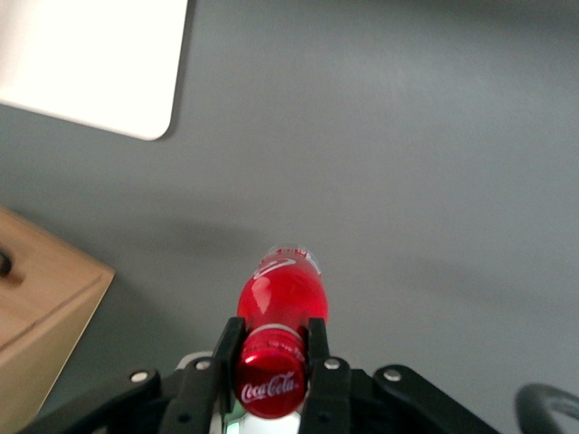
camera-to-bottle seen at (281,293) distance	17.1 cm
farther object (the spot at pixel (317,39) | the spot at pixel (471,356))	the spot at pixel (471,356)
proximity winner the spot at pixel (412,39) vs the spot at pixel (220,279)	the spot at pixel (412,39)
